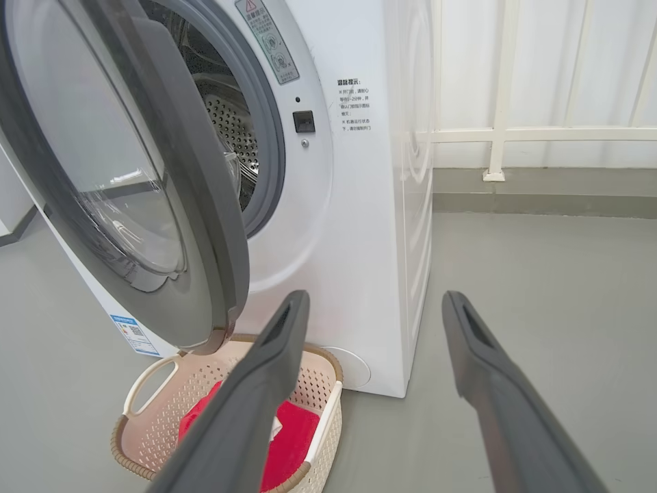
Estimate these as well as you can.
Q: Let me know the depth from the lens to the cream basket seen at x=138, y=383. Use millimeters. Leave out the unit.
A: 528
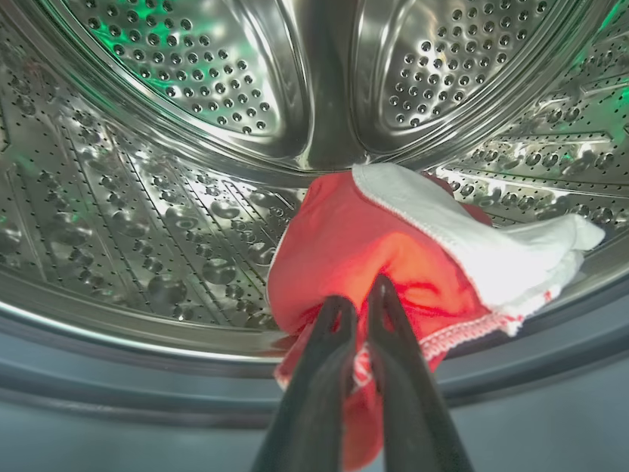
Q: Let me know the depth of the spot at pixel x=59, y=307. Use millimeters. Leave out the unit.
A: 186
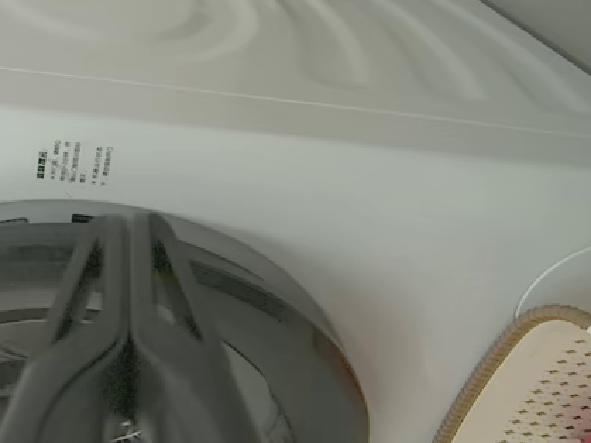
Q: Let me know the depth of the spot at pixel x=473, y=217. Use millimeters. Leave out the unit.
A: 548
